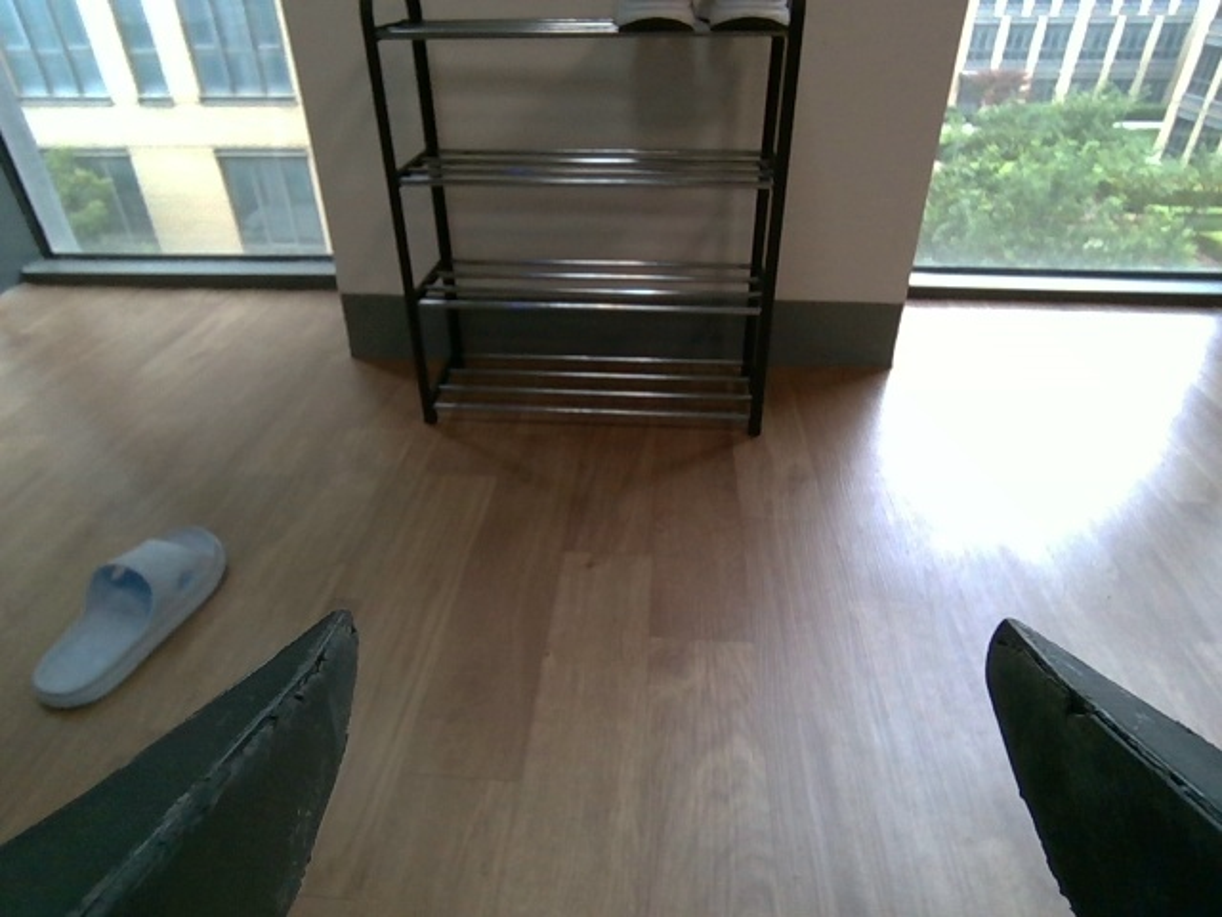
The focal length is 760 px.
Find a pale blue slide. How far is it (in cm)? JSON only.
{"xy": [149, 587], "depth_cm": 78.9}
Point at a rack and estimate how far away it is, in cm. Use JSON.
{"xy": [718, 390], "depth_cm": 124.1}
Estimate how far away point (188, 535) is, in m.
0.876
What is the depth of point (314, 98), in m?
1.130
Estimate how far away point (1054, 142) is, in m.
1.464
